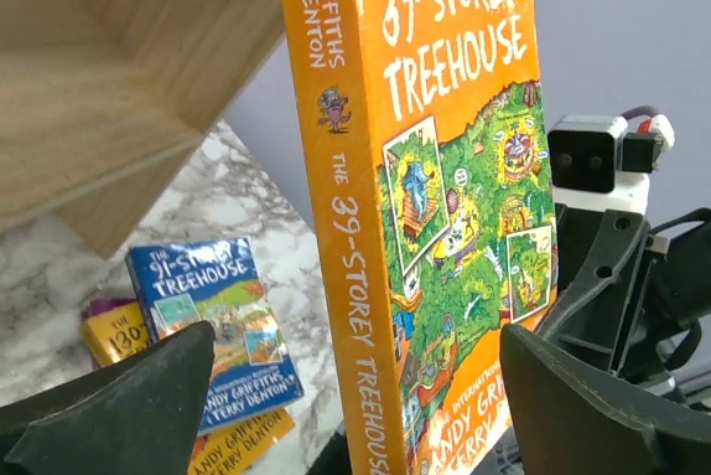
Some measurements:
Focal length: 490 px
Question: Is the orange-yellow book @ (416, 61) within 0.057 m of the gripper fingertips along a straight line? (yes/no)
Answer: no

Question: Straight-line check: does the blue book @ (193, 282) lie more than 0.2 m from the fingertips? (yes/no)
Answer: yes

